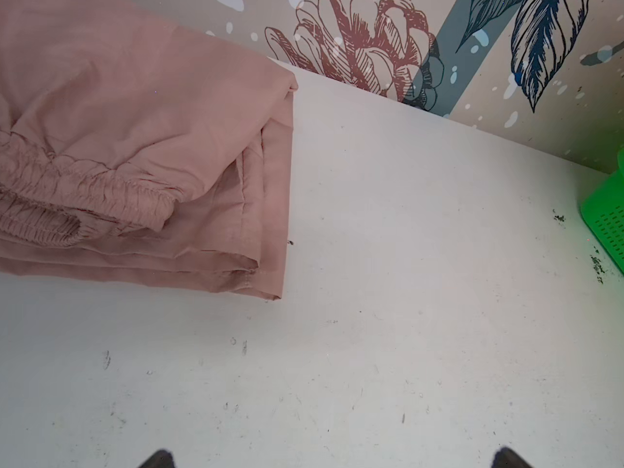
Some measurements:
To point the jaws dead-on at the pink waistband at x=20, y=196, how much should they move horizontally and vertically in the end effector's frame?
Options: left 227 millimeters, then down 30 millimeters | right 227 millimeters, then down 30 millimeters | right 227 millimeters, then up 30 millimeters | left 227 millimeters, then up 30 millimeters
left 227 millimeters, then up 30 millimeters
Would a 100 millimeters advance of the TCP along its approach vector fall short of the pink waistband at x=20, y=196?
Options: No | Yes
Yes
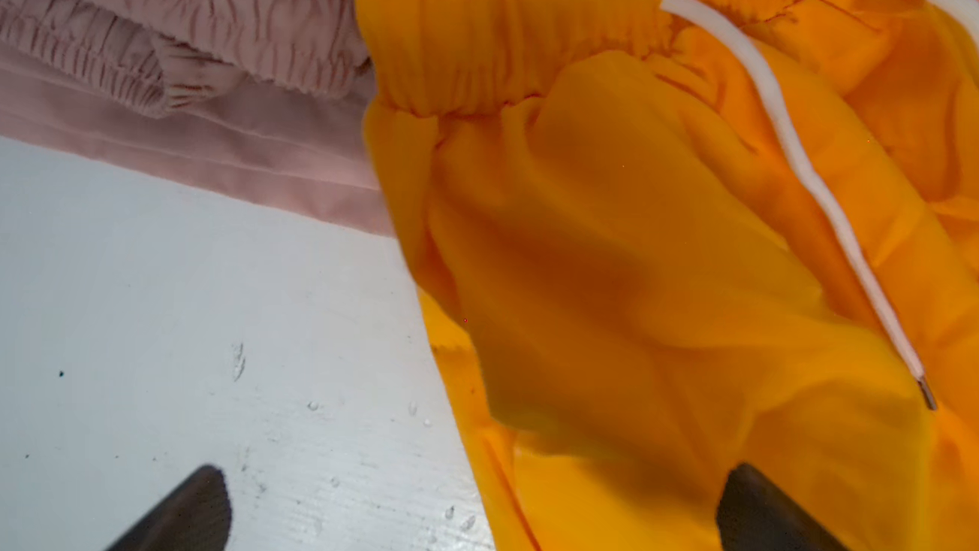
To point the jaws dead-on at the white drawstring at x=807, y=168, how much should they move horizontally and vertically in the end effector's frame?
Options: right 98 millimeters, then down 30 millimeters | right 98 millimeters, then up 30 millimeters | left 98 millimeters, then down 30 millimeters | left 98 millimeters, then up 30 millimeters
right 98 millimeters, then up 30 millimeters
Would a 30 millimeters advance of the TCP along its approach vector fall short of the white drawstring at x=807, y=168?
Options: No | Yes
Yes
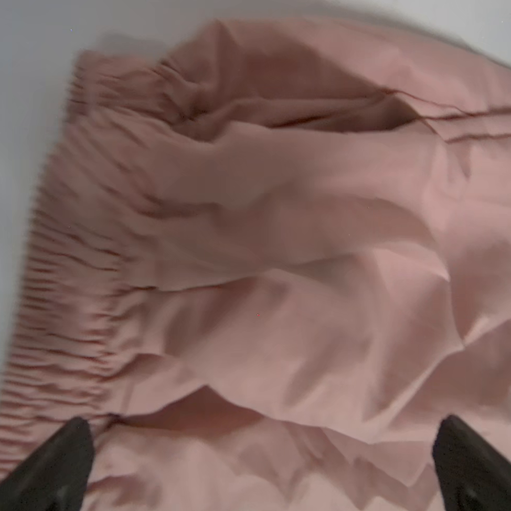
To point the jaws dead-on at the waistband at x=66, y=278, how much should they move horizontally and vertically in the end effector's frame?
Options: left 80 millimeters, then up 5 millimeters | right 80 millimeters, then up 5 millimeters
left 80 millimeters, then up 5 millimeters
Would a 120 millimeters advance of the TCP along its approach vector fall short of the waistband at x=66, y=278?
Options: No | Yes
No
